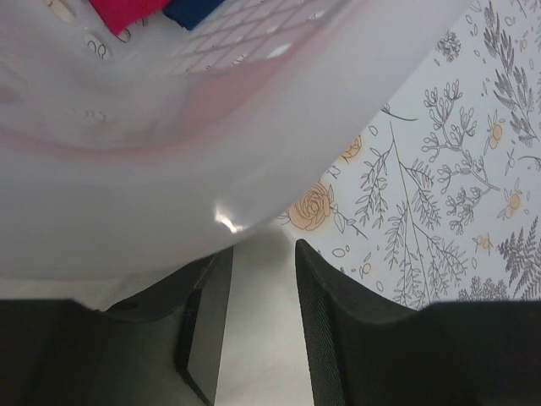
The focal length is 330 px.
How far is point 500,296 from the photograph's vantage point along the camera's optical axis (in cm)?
25.4

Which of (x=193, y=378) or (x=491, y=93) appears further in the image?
(x=491, y=93)

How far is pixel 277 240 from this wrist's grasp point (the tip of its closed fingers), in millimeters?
18

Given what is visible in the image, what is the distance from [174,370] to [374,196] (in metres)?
0.15

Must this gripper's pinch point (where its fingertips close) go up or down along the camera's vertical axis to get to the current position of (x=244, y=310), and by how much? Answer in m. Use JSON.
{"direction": "down", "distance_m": 0.033}

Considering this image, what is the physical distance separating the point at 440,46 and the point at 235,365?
217 mm

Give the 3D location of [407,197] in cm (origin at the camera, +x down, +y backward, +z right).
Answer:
(-0.5, -20.0, 8.7)

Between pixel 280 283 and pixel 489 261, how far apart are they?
0.17 meters

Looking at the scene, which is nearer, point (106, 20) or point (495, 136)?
point (106, 20)

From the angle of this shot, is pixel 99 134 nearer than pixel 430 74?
Yes

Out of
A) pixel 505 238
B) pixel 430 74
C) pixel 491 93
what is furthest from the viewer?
pixel 505 238

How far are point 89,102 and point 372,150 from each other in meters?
0.14

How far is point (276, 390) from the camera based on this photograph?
174 mm

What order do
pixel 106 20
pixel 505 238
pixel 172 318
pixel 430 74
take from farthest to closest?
pixel 505 238
pixel 430 74
pixel 106 20
pixel 172 318

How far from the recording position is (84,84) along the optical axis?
0.12 metres

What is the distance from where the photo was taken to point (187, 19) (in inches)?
4.98

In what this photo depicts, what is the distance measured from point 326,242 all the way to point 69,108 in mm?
132

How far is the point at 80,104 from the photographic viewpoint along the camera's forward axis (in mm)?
122

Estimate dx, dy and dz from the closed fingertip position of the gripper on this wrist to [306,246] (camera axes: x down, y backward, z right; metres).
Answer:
(-0.002, 0.021, 0.018)

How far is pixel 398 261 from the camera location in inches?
7.97

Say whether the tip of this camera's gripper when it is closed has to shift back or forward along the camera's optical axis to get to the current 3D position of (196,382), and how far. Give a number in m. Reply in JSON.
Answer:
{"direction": "back", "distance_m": 0.069}

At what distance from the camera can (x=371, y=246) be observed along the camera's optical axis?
0.19m

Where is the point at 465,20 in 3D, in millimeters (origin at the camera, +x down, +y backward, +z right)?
(-117, -206, 127)

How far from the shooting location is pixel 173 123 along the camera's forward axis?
0.13 meters

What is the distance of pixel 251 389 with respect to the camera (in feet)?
0.55

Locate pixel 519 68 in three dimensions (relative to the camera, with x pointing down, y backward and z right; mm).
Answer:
(-98, -234, 183)

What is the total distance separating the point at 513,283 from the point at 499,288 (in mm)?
19
